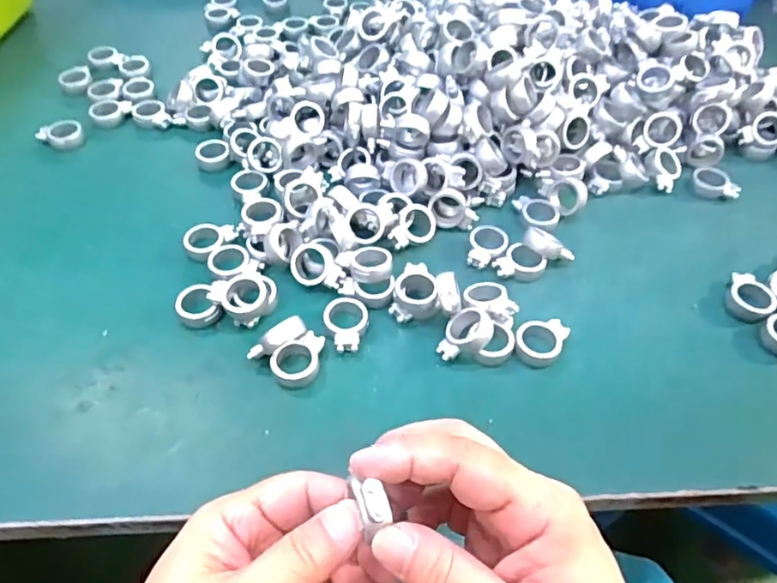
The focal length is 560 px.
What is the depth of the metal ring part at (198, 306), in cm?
33.2
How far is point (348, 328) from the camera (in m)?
0.32
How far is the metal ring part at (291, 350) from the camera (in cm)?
31.0
